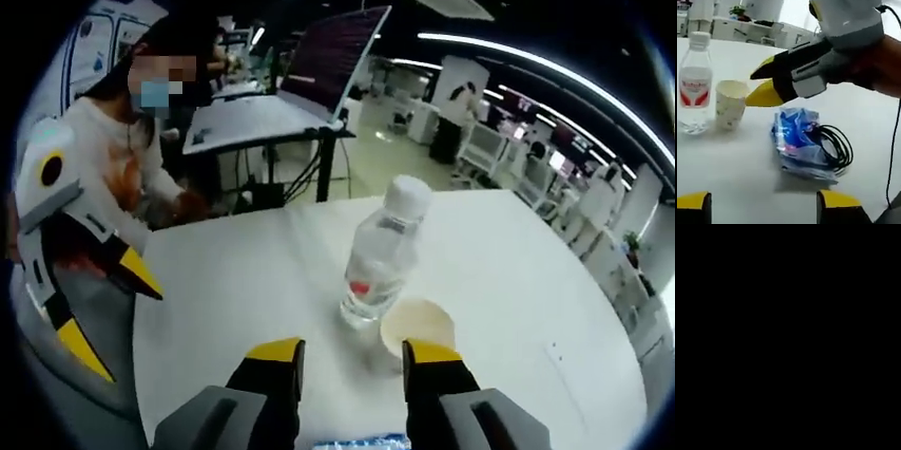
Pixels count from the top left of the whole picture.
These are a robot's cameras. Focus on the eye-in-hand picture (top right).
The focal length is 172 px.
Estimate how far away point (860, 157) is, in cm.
36.8
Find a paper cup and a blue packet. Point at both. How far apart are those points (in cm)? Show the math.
Paper cup: at (730, 103), depth ≈ 28.8 cm
Blue packet: at (797, 139), depth ≈ 31.7 cm
Difference in the image plane ≈ 13.7 cm
Depth difference = 31.7 - 28.8 = 2.9 cm
Straight-line distance = √(difference in the image plane² + depth difference²) = √(13.7² + 2.9²) = 14.0 cm
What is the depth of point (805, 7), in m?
3.56
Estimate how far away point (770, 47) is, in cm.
115.0
